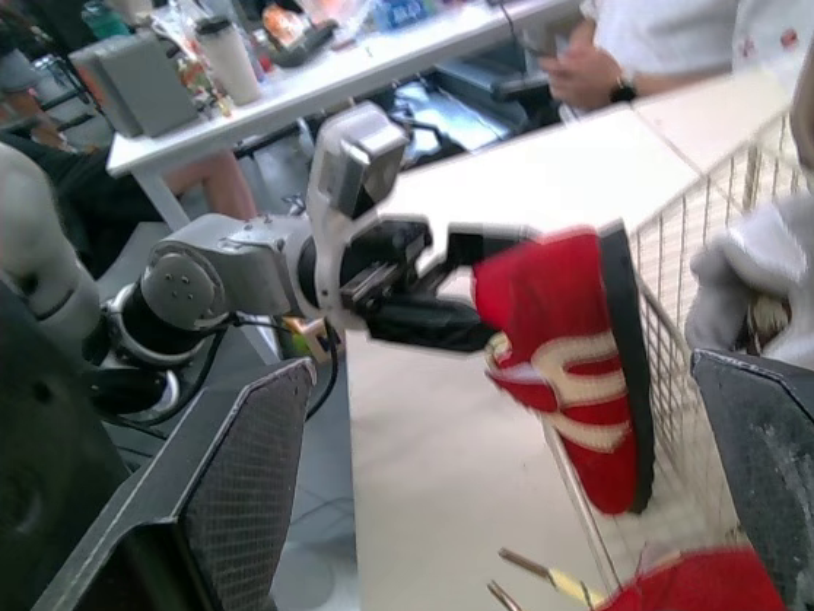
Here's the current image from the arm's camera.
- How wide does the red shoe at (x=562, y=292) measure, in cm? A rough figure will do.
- I'd put it at 6 cm.
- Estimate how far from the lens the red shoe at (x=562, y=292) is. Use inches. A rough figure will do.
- Maybe 9 in.
